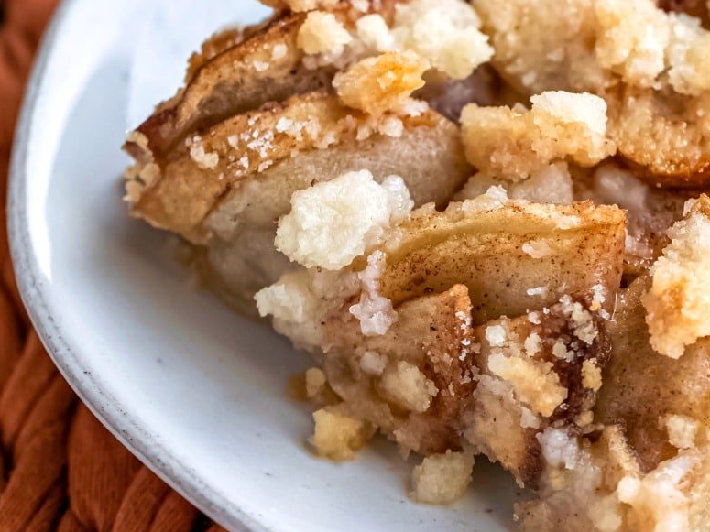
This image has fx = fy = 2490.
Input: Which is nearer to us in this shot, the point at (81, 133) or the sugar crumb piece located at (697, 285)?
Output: The sugar crumb piece located at (697, 285).
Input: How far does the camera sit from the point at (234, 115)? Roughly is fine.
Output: 27 centimetres.
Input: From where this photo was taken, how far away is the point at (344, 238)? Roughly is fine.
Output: 26 centimetres.
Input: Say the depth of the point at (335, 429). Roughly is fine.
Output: 27 centimetres.
